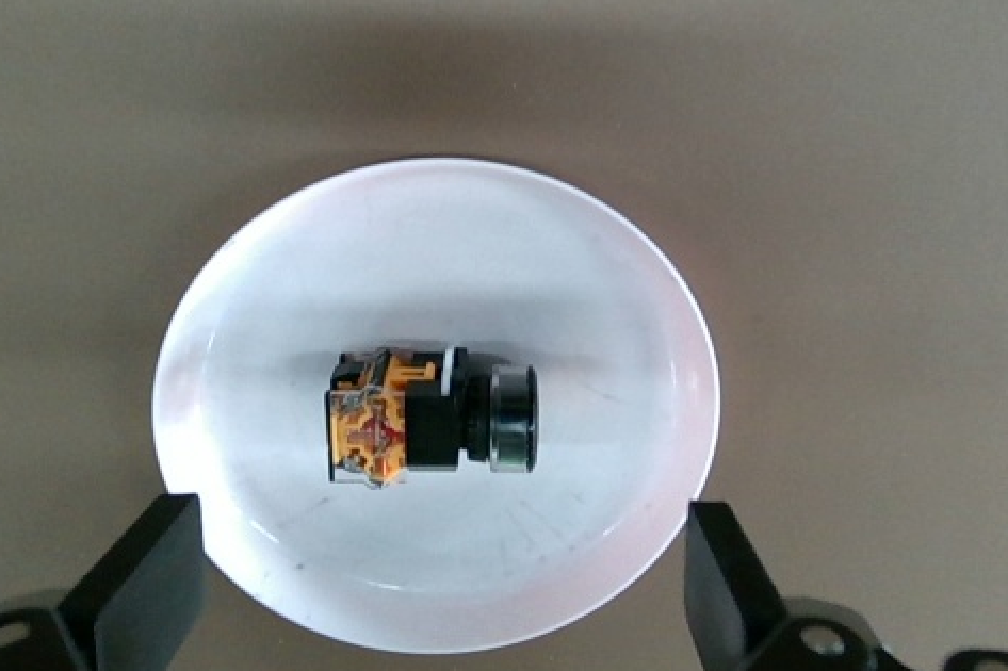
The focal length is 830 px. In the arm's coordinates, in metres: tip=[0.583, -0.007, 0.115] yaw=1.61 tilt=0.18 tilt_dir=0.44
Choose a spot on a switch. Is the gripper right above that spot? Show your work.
Switch: pixel (425, 414)
Where the gripper would land: (446, 303)
Error right in the image ≈ -0.007 m
Error up in the image ≈ -0.025 m
Image right, in the arm's axes = (cos(yaw), sin(yaw)) = (cos(1.61), sin(1.61)) = (-0.039, 0.999)
Image up, in the arm's axes = (-sin(yaw), cos(yaw)) = (-0.999, -0.039)
Move = error right × image right + error up × image up = -0.007 × (-0.039, 0.999) + (-0.025) × (-0.999, -0.039) = (0.025, -0.006) m
New position = tip + move = (0.583, -0.007) + (0.025, -0.006) = (0.608, -0.013) m
Distance to move = √(0.025² + (-0.006)²) = 0.026 m
Lined up (within 0.02 m)? 0.026 ≥ 0.02, so no
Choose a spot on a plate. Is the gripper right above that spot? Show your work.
Plate: pixel (629, 326)
Where the gripper would land: (446, 303)
Error right in the image ≈ 0.062 m
Error up in the image ≈ -0.009 m
Image right, in the arm's axes = (cos(yaw), sin(yaw)) = (cos(1.61), sin(1.61)) = (-0.039, 0.999)
Image up, in the arm's axes = (-sin(yaw), cos(yaw)) = (-0.999, -0.039)
Move = error right × image right + error up × image up = 0.062 × (-0.039, 0.999) + (-0.009) × (-0.999, -0.039) = (0.007, 0.062) m
New position = tip + move = (0.583, -0.007) + (0.007, 0.062) = (0.590, 0.055) m
Distance to move = √(0.007² + 0.062²) = 0.062 m
Lined up (within 0.02 m)? 0.062 ≥ 0.02, so no
